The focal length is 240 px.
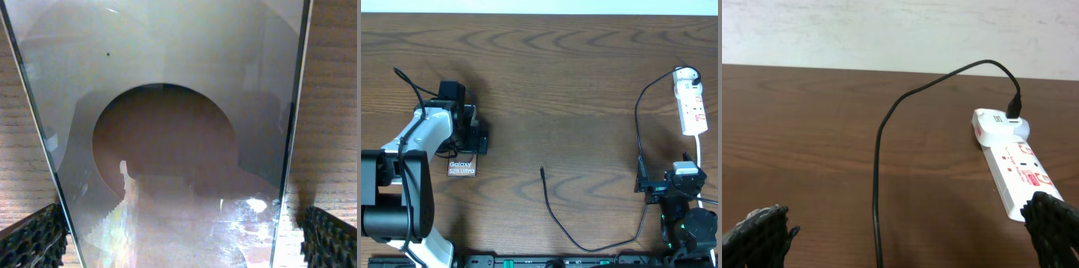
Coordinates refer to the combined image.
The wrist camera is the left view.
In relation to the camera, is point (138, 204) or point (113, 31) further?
point (138, 204)

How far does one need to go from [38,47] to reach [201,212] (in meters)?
0.08

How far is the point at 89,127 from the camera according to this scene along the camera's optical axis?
0.08 m

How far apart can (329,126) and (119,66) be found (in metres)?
0.07

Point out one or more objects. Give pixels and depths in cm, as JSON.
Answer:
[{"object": "phone", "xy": [174, 74], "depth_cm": 7.1}]

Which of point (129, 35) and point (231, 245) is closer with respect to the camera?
point (129, 35)

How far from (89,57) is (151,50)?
18 millimetres

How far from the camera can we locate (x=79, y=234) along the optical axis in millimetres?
101

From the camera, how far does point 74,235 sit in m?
0.10

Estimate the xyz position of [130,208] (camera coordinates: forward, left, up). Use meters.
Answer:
(0.093, 0.018, -0.029)

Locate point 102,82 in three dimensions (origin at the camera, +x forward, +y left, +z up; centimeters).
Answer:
(7.3, 2.3, 1.5)

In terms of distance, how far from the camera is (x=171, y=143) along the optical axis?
0.267 feet

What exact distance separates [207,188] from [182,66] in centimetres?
4.4

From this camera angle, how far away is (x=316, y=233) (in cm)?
8.5

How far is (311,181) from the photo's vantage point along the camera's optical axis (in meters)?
0.09

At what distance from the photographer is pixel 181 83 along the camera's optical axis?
72 mm

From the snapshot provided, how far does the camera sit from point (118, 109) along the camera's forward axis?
3.04 inches
